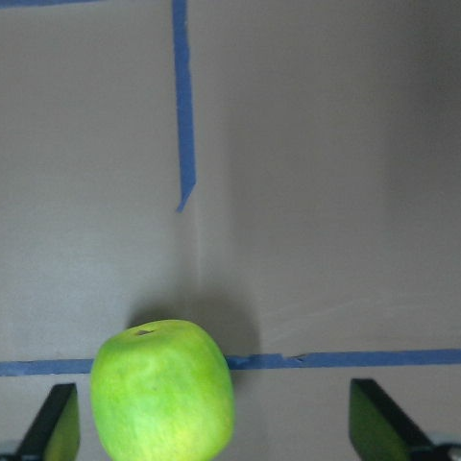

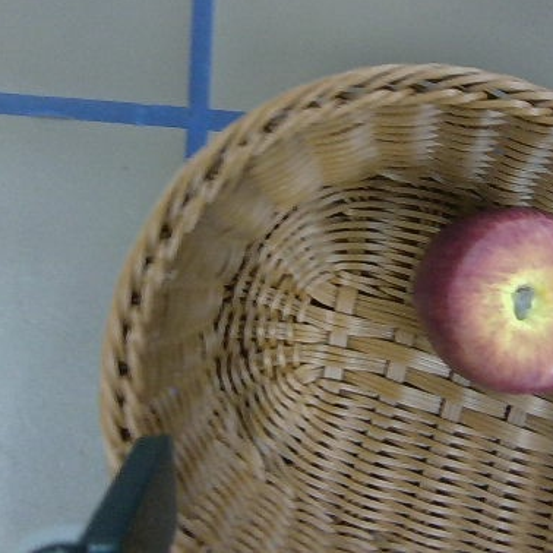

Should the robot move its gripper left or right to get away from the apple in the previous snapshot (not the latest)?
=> Right.
